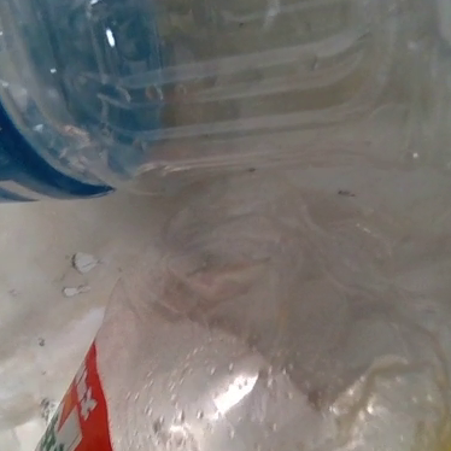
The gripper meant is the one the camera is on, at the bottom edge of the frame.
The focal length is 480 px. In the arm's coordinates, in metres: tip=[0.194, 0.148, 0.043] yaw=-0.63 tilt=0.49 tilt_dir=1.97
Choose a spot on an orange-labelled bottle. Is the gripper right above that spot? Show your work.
Orange-labelled bottle: pixel (236, 449)
Where the gripper would land: (203, 438)
Error right in the picture ≈ 0.013 m
Error up in the picture ≈ 0.012 m (measured in the arm's xy plane; from this camera angle, the point appears below the landing spot)
Picture right, in the arm's axes = (cos(yaw), sin(yaw)) = (cos(-0.63), sin(-0.63)) = (0.808, -0.589)
Picture up, in the arm's axes = (-sin(yaw), cos(yaw)) = (0.589, 0.808)
Move = error right * picture right + error up * picture up = 0.013 * (0.808, -0.589) + 0.012 * (0.589, 0.808) = (0.018, 0.002) m
Goal = tip + move = (0.194, 0.148) + (0.018, 0.002) = (0.212, 0.150) m
Length of the move = sqrt(0.018^2 + 0.002^2) = 0.018 m
Lined up (within 0.02 m)? 0.018 < 0.02, so yes
